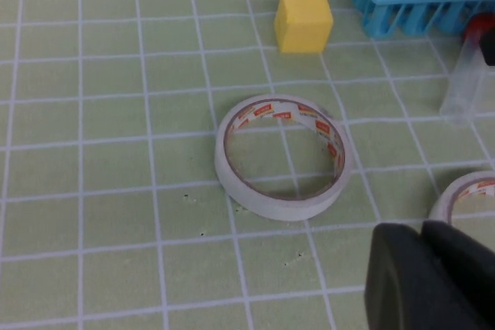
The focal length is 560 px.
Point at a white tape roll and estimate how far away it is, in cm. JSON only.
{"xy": [266, 106], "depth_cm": 42.0}
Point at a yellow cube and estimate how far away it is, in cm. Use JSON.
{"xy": [304, 17], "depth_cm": 44.9}
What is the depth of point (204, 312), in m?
0.34
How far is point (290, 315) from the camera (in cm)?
33.9
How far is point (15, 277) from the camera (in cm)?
34.4
